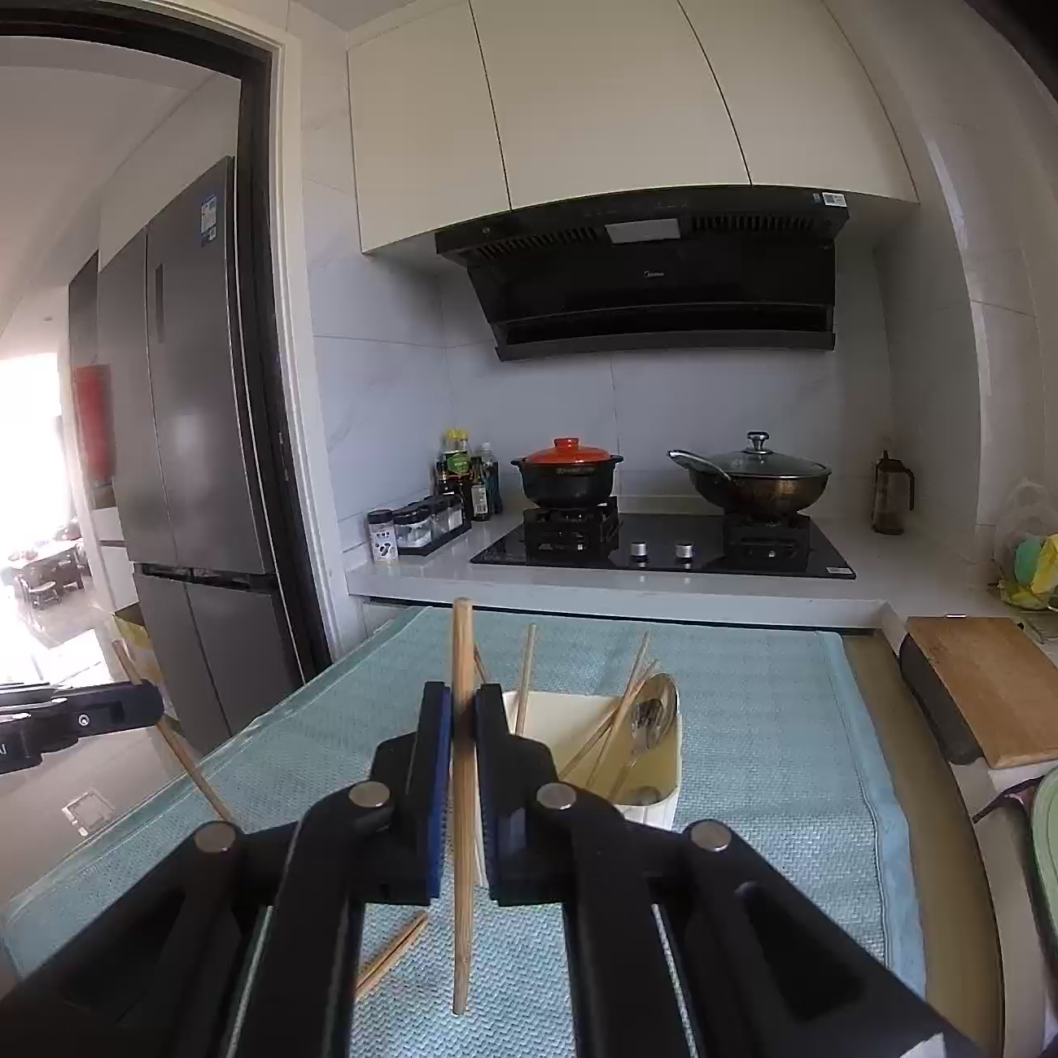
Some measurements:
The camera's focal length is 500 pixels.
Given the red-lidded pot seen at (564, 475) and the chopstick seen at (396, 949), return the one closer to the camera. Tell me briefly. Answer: It's the chopstick.
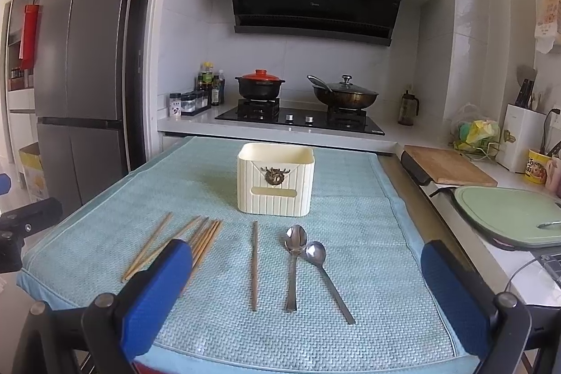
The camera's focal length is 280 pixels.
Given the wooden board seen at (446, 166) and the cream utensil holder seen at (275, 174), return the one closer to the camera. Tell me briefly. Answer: It's the cream utensil holder.
